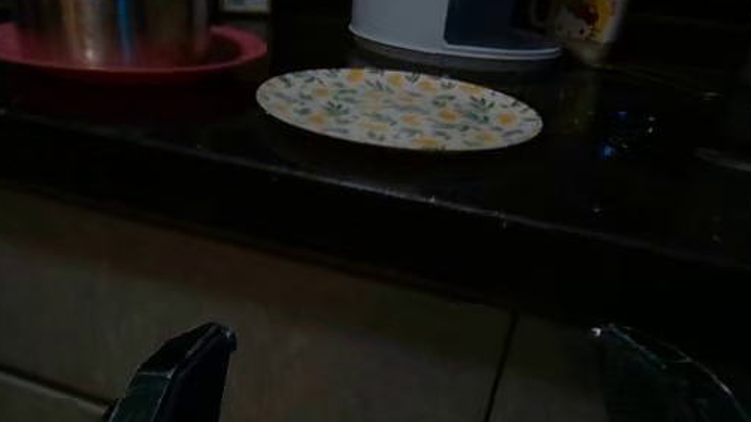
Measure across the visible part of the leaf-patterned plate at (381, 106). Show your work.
True size ≈ 18.0 cm
Opposite edges: (257, 91), (541, 127)
Size in the image = √((541 − 257)² + (127 − 91)²) = 286 px
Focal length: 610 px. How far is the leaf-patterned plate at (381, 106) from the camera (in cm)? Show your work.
Depth = focal length × true size ÷ size in the image = 610 × 18.0 ÷ 286 = 38.4 cm
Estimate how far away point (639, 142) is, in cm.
40.9
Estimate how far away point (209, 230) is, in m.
0.355
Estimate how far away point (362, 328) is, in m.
0.360
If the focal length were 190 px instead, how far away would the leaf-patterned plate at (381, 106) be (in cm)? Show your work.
Depth = focal length × true size ÷ size in the image = 190 × 18.0 ÷ 286 = 12.0 cm
